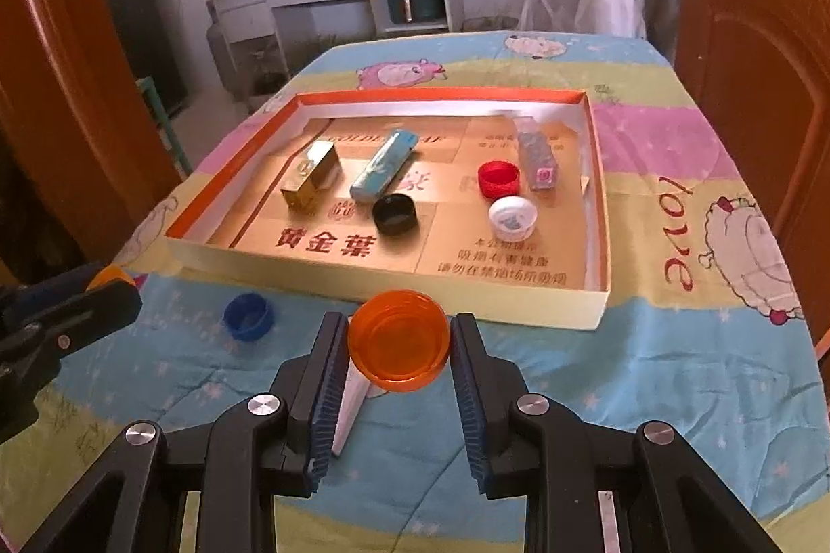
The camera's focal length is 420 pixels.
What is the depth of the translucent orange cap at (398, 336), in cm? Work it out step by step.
Physical span ≈ 3.0 cm
Edges: (395, 291), (403, 392)
Span in the image = sqrt((403 - 395)^2 + (392 - 291)^2) = 101 px
Distance = focal length * physical span / span in the image = 420 * 3.0 / 101 = 12.5 cm
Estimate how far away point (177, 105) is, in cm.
258.1
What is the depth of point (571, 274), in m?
0.232
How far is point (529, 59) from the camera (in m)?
0.504
